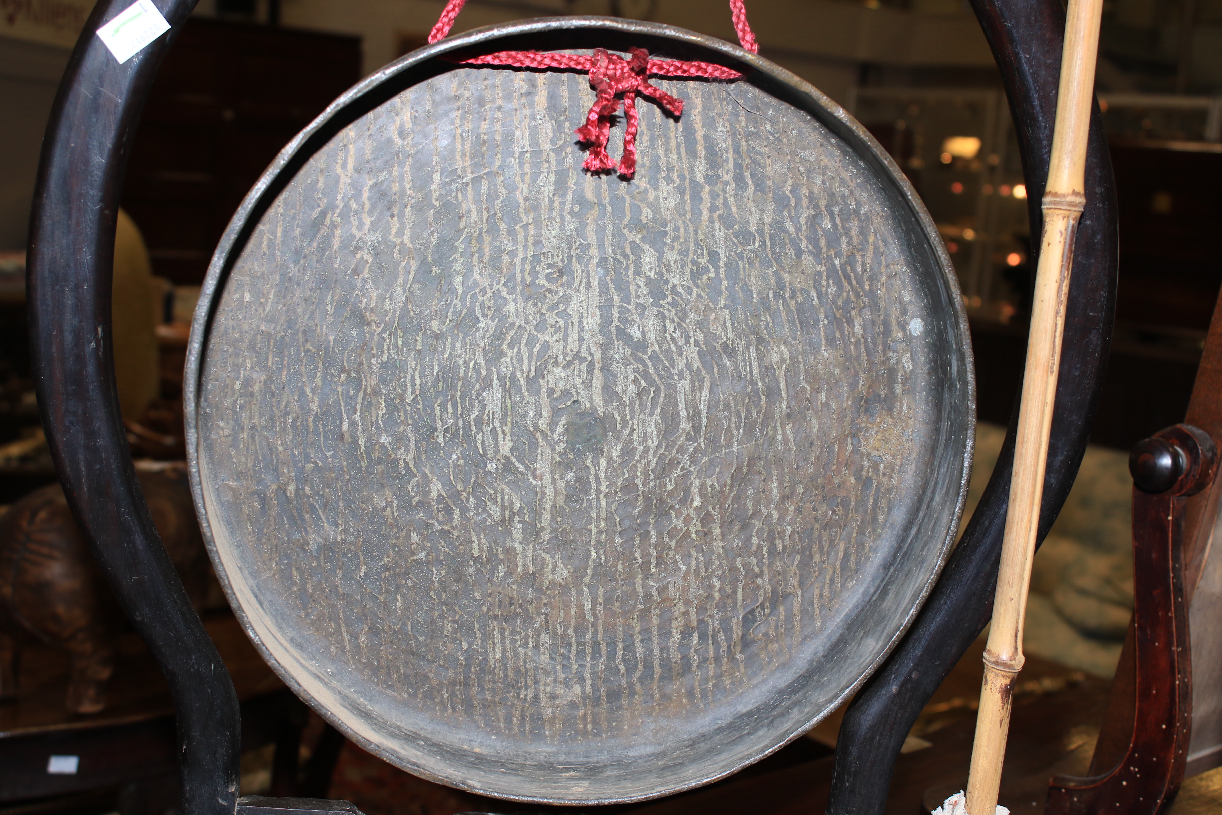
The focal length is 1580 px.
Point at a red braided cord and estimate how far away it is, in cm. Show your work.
Location: (589, 61)
Edges: (462, 61), (741, 73)
Apparent size = √((741 − 462)² + (73 − 61)²) = 279 px
Actual size ≈ 14.7 cm
Distance = focal length × actual size / apparent size = 1580 × 14.7 / 279 = 83.2 cm
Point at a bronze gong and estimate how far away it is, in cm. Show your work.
Location: (577, 421)
Edges: (192, 457), (968, 384)
Apparent size = √((968 − 192)² + (457 − 384)²) = 779 px
Actual size ≈ 44.2 cm
Distance = focal length × actual size / apparent size = 1580 × 44.2 / 779 = 89.6 cm
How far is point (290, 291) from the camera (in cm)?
85.6
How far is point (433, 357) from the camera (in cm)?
89.2
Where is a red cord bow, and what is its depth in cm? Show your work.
Location: (607, 104)
Edges: (603, 170), (634, 48)
Apparent size = √((634 − 603)² + (170 − 48)²) = 126 px
Actual size ≈ 6.6 cm
Distance = focal length × actual size / apparent size = 1580 × 6.6 / 126 = 82.8 cm
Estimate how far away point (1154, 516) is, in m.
1.01
